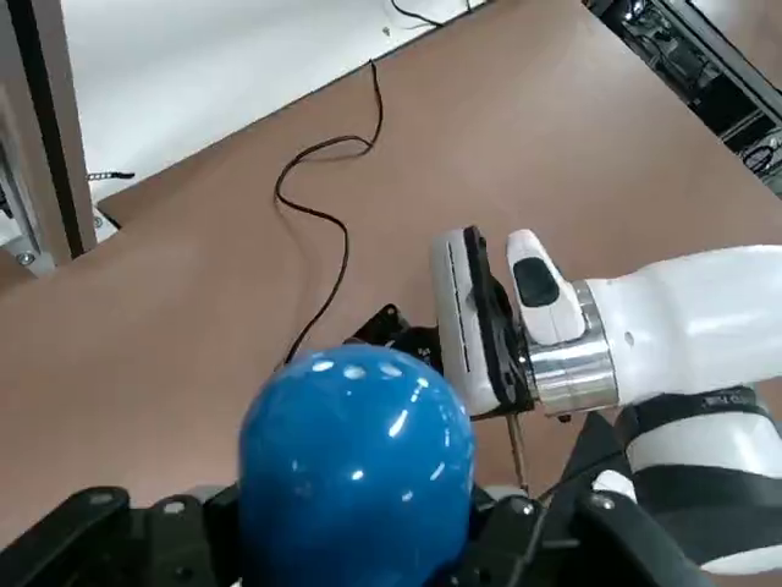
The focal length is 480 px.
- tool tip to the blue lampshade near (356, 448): 2.3 in
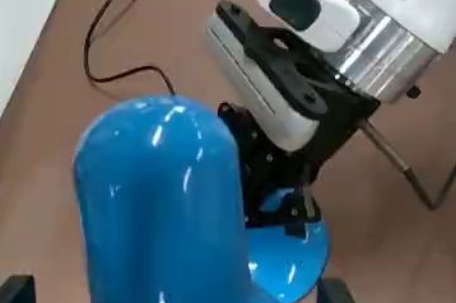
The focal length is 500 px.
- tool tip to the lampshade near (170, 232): 1.2 in
